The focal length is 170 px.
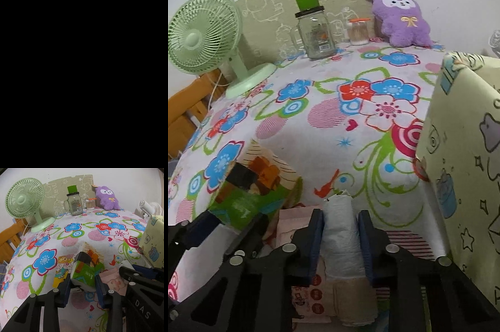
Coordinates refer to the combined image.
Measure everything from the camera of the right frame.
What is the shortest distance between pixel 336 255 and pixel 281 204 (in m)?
0.07

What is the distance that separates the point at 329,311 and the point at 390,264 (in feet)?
0.19

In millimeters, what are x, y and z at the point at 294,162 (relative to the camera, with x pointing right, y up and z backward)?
(-42, 4, -180)

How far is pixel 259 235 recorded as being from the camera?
0.11 m

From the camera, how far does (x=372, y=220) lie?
124mm

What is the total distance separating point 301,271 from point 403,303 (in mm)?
43

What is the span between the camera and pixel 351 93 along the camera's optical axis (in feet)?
0.76

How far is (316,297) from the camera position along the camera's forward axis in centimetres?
8.9

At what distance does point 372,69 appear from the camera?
27.3 cm

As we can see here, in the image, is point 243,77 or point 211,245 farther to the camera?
point 243,77

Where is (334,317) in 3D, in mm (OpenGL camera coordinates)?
(-1, -96, -80)

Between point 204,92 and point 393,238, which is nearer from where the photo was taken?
point 393,238

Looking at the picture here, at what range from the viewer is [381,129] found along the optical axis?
177 mm

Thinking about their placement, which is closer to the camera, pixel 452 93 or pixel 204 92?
pixel 452 93

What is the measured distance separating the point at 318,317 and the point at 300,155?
0.15 meters

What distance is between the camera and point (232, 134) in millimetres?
262

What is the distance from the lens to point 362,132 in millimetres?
180
